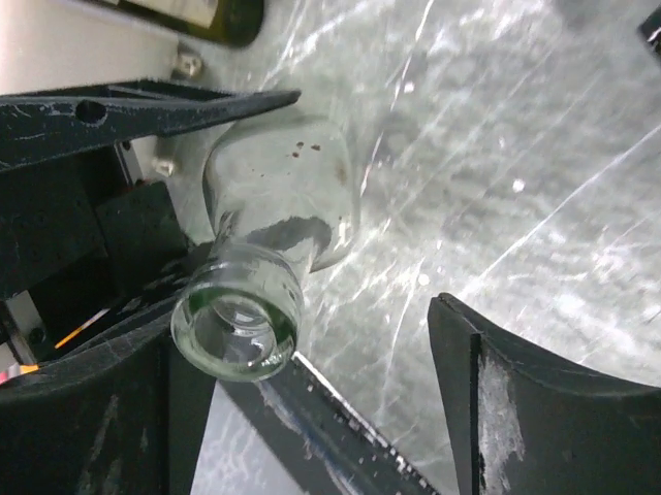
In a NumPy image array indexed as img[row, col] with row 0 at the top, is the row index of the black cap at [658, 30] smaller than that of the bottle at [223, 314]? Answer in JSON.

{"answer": "yes"}

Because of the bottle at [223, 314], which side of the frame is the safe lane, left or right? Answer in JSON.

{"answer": "right"}

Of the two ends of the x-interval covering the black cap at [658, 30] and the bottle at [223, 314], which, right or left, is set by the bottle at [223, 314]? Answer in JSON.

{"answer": "left"}

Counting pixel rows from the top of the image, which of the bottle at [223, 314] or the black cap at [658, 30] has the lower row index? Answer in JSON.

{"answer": "the black cap"}

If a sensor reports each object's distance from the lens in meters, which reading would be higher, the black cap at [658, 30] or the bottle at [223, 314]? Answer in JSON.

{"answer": "the black cap"}

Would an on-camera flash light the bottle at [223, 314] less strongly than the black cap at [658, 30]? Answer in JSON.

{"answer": "no"}

